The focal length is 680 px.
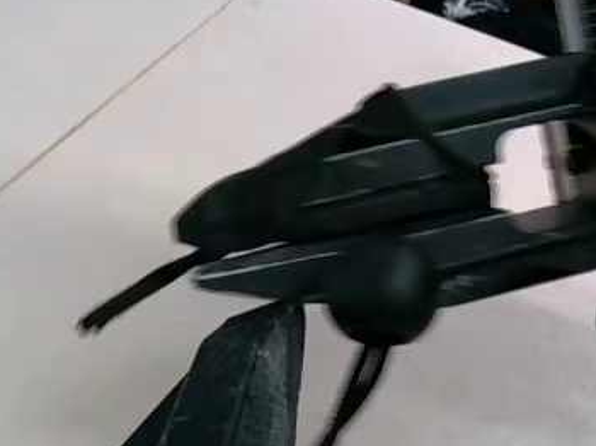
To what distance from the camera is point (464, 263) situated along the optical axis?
0.102m

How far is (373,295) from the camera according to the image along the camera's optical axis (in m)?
0.097

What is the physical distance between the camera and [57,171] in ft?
1.060

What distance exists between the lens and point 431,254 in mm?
102

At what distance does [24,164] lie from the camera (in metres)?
0.322

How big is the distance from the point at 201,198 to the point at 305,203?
1.6 cm

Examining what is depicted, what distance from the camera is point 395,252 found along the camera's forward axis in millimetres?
99

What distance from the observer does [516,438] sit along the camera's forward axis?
24.0 cm

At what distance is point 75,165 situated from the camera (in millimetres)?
329

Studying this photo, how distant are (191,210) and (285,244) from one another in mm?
15

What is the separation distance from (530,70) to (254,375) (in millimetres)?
62

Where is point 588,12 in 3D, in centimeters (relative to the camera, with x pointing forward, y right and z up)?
(11.0, 4.8, 3.5)

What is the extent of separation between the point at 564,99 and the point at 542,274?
2.8cm

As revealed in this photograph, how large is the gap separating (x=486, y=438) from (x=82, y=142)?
0.234m

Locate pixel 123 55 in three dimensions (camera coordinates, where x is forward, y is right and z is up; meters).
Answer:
(0.418, -0.099, 0.096)

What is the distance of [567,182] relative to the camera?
12.2 centimetres

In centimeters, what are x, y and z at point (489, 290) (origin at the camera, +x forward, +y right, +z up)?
(10.4, 3.0, -1.1)

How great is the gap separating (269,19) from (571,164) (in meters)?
0.404
